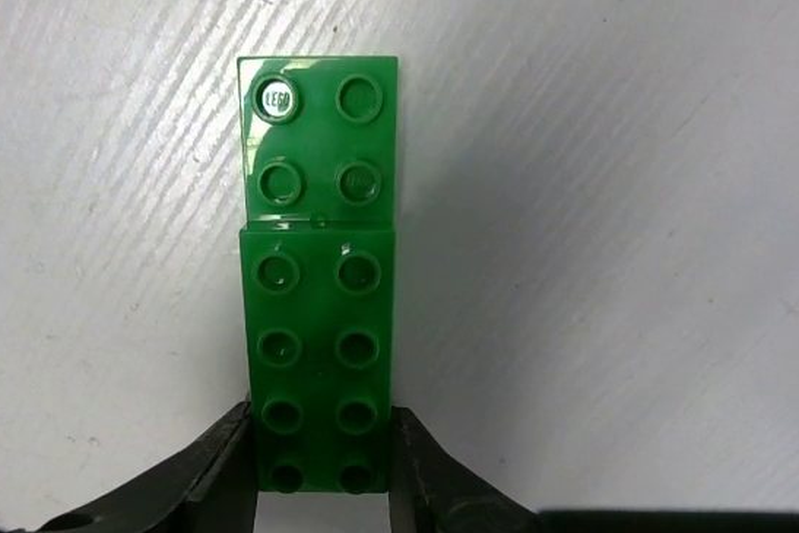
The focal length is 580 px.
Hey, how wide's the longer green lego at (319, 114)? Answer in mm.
Roughly 31 mm
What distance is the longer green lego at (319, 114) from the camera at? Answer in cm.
Roughly 11.6 cm
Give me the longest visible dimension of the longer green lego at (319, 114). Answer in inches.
Roughly 3.7 in
